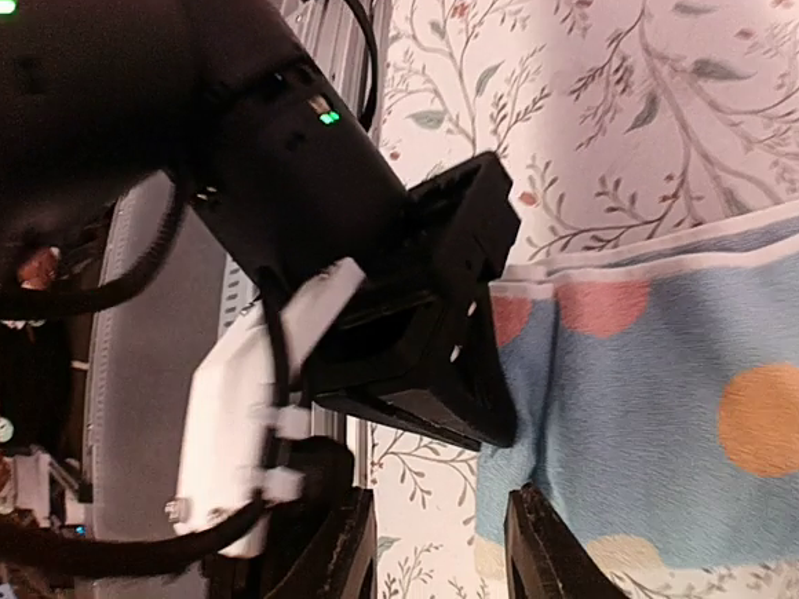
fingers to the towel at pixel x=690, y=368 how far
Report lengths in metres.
roughly 0.122 metres
